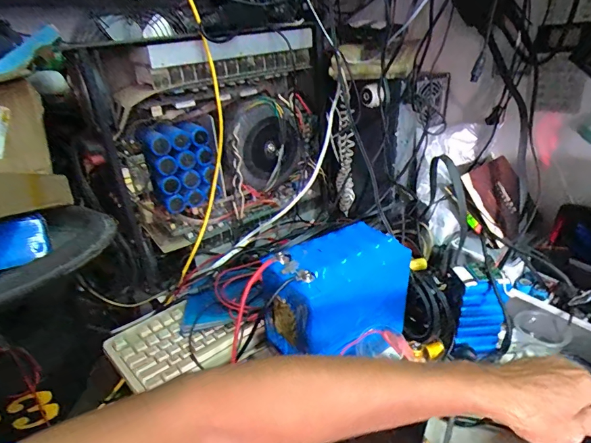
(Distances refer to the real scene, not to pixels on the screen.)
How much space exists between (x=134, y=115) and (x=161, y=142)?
0.060 metres

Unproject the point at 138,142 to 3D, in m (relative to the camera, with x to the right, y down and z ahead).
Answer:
(-0.290, -0.146, 0.742)

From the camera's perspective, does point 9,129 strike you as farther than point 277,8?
No

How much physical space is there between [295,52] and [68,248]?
523mm

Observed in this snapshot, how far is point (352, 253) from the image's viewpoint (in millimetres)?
527

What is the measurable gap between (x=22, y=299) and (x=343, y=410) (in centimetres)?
35.2

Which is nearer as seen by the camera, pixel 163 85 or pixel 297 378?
pixel 297 378

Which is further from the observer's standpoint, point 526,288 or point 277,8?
point 277,8

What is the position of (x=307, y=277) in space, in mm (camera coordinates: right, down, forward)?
(14, 69, 486)

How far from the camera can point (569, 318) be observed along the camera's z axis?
0.561 meters

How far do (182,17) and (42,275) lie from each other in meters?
0.536

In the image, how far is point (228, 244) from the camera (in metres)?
0.826

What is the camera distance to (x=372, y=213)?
0.769m

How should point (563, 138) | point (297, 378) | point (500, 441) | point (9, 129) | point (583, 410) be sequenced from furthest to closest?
point (563, 138) > point (9, 129) > point (500, 441) > point (583, 410) > point (297, 378)

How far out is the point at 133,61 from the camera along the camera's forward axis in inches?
26.13

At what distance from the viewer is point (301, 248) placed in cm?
53.8

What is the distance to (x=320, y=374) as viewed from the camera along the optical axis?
1.100ft

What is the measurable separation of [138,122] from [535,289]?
0.691 meters

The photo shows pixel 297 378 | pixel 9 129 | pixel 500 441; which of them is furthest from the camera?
pixel 9 129

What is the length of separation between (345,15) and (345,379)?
0.818 metres

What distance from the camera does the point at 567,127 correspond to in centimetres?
66.2

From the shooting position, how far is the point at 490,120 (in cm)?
72.5

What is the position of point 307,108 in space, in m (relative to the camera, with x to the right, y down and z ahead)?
(0.024, -0.233, 0.825)
